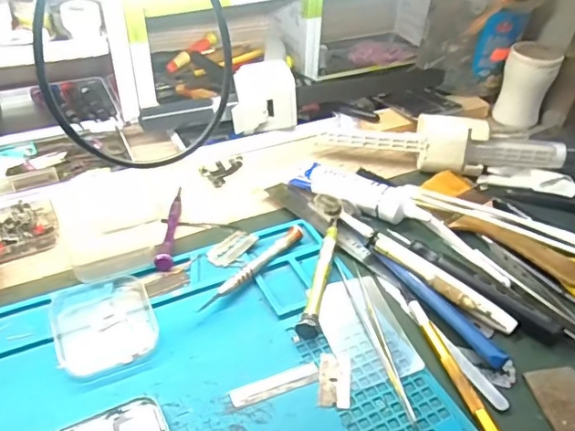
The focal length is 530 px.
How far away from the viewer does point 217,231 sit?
444 mm

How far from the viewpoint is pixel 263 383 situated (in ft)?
1.104

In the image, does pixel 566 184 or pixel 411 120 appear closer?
pixel 566 184

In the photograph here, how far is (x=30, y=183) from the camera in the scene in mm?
477

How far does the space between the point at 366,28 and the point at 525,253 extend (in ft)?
1.545

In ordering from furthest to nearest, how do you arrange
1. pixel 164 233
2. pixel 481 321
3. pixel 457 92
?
pixel 457 92 > pixel 164 233 > pixel 481 321

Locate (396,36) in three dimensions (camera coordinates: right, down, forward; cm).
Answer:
(15.1, -24.7, 74.0)

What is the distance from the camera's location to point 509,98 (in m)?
0.594

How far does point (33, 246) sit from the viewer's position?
42.4 centimetres

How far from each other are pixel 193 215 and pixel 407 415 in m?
0.242

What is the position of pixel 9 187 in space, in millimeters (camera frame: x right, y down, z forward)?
(-246, -25, 472)

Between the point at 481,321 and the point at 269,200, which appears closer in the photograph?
the point at 481,321

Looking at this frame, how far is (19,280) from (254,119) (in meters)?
0.257

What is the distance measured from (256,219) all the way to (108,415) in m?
0.202

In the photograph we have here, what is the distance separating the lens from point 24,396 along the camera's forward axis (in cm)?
32.0

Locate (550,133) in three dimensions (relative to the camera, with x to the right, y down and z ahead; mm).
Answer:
(294, -91, 596)

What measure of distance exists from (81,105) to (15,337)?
0.295 m

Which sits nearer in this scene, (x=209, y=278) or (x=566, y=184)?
(x=209, y=278)

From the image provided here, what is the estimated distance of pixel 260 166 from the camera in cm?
52.5

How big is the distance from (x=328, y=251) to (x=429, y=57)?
33.5cm

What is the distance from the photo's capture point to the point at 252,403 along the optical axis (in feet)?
1.075

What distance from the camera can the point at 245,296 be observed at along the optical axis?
1.277 ft

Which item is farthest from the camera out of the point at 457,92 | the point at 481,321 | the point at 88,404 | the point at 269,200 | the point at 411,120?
the point at 457,92
